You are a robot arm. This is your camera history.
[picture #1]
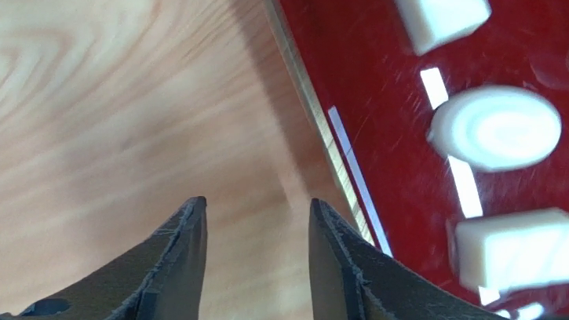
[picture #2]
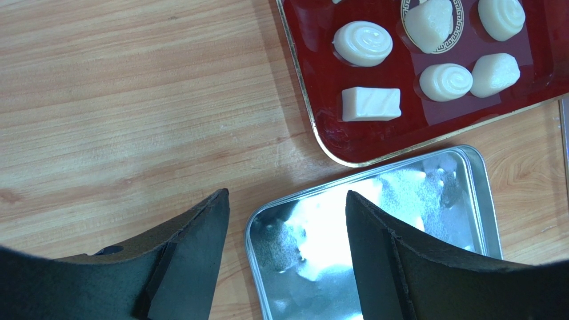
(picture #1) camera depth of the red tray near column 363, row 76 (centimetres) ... 16.7
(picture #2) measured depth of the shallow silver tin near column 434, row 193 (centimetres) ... 21.6
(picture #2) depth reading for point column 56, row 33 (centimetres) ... 15.1
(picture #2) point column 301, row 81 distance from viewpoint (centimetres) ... 16.6
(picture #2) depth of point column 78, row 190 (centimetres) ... 15.6
